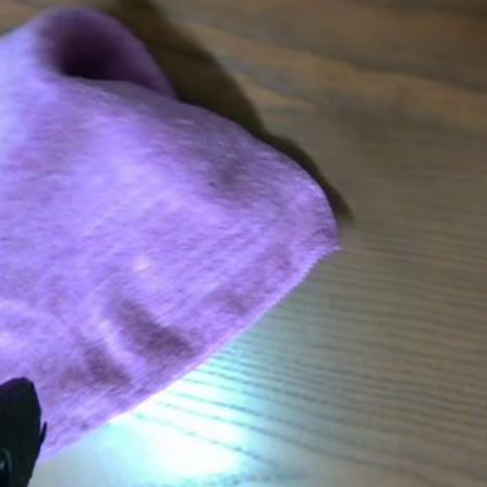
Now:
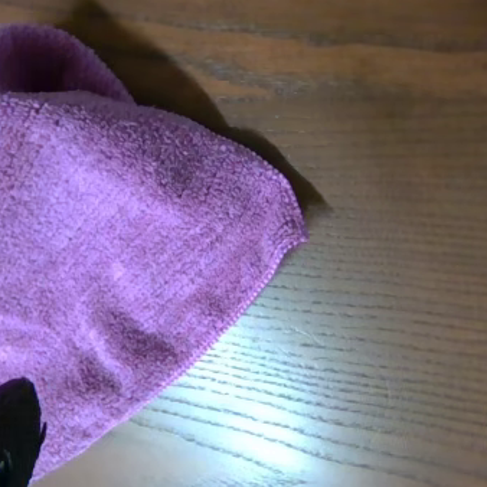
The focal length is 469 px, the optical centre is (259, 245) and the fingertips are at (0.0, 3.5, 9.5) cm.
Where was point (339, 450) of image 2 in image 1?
[337, 446]
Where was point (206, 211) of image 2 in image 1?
[247, 212]
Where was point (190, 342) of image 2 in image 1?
[207, 337]
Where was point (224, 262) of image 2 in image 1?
[250, 263]
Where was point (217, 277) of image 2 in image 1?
[241, 277]
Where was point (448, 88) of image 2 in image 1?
[475, 123]
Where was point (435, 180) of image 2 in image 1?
[454, 203]
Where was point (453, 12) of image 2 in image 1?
[484, 57]
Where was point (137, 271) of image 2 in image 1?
[164, 265]
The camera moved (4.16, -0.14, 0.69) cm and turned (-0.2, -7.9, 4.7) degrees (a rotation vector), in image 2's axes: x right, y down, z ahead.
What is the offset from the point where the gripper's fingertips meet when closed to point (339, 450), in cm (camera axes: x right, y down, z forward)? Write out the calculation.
In image 1: (337, 446)
Lens distortion: small
Corrected for the turn = (337, 446) rotated by (0.2, 7.9, -4.7) degrees = (422, 441)
Shift in x = 422 - 339 = 83 px
Pixels from centre = 422 - 259 = 163 px
Depth = (focal length * move right - pixels from centre * move ahead) / shift = (469 * 4.16 - 163 * 0.69) / 83 = (1951.04 - 112.47) / 83 = 1838.57 / 83 = 22.2 cm
Right of the camera = (x - centre x) * depth / focal length = (339 - 259) * 22.2 / 469 = 3.8 cm
Down from the camera = (y - centre y) * depth / focal length = (450 - 245) * 22.2 / 469 = 9.7 cm
Offset = (right, down, depth) - fingertips = (3.8, 9.7, 22.2) - (0.0, 3.5, 9.5) = (3.8, 6.2, 12.7) cm
Between the fingers? no
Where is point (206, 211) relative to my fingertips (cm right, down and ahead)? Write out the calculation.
In image 1: (247, 212)
Lens distortion: small
Corrected for the turn = (247, 212) rotated by (0.2, 7.9, -4.7) degrees = (309, 209)
Shift in x = 309 - 206 = 103 px
Pixels from centre = 309 - 259 = 50 px
Depth = (focal length * move right - pixels from centre * move ahead) / shift = (469 * 4.16 - 50 * 0.69) / 103 = (1951.04 - 34.5) / 103 = 1916.54 / 103 = 18.6 cm
Right of the camera = (x - centre x) * depth / focal length = (206 - 259) * 18.6 / 469 = -2.1 cm
Down from the camera = (y - centre y) * depth / focal length = (211 - 245) * 18.6 / 469 = -1.3 cm
Offset = (right, down, depth) - fingertips = (-2.1, -1.3, 18.6) - (0.0, 3.5, 9.5) = (-2.1, -4.8, 9.1) cm
Between the fingers? no
